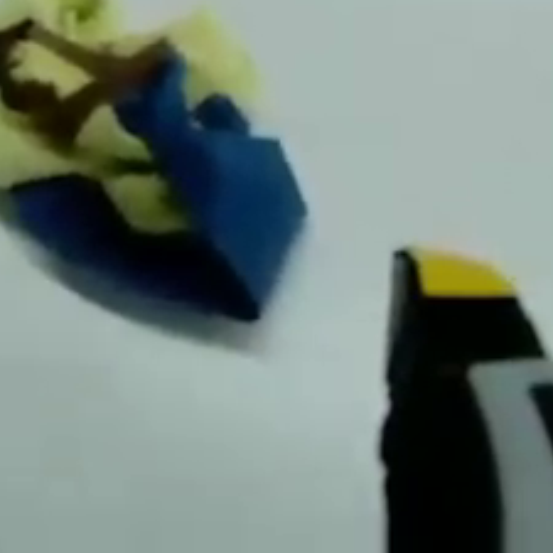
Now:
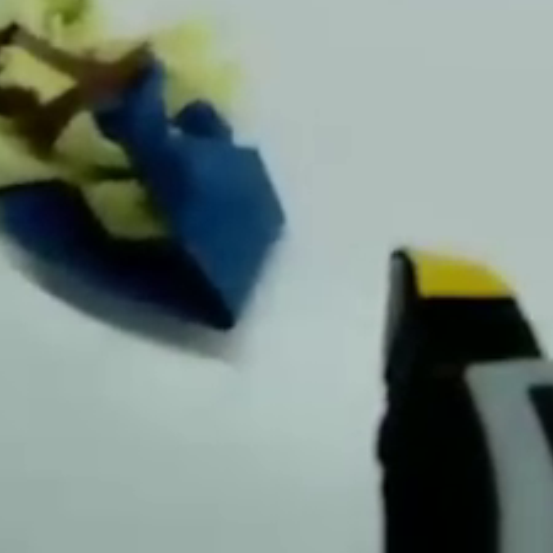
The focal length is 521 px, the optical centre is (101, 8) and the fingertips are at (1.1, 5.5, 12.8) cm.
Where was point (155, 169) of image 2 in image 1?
[177, 162]
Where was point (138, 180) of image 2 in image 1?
[160, 173]
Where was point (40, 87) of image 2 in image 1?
[58, 81]
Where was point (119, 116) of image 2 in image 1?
[139, 110]
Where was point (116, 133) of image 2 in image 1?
[137, 127]
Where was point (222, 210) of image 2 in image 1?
[245, 202]
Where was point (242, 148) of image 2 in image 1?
[262, 140]
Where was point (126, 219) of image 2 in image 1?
[148, 213]
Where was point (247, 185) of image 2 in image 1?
[269, 177]
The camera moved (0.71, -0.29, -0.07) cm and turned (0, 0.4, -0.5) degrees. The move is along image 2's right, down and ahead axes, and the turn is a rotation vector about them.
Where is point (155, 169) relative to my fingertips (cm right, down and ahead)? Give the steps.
Match in image 1: (177, 162)
Lens distortion: too large to triangulate
Depth by eye ≈ 20.1 cm
Right of the camera ≈ 2.2 cm
Down from the camera ≈ 6.5 cm
From the fingertips = (right, down, depth) - fingertips = (2.2, 6.5, 20.1) - (1.1, 5.5, 12.8) = (1.1, 1.0, 7.3) cm
Would the fingertips close on that exact spot? no
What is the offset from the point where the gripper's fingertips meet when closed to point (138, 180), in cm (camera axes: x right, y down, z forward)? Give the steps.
Match in image 1: (160, 173)
Lens distortion: small
Corrected for the turn = (160, 173) rotated by (0, -0.4, 0.5) degrees = (155, 173)
Parallax in x = 155 - 138 = 17 px
Pixels from centre = 155 - 101 = 54 px
Depth = (focal length × move right - pixels from centre × move ahead) / parallax = (521 × 0.71 - 54 × (-0.07)) / 17 = (369.91 - (-3.78)) / 17 = 373.69 / 17 = 22.0 cm
Right of the camera ≈ 1.7 cm
Down from the camera ≈ 7.6 cm
From the fingertips = (right, down, depth) - fingertips = (1.7, 7.6, 22.0) - (1.1, 5.5, 12.8) = (0.6, 2.1, 9.2) cm
Would the fingertips close on that exact spot? no
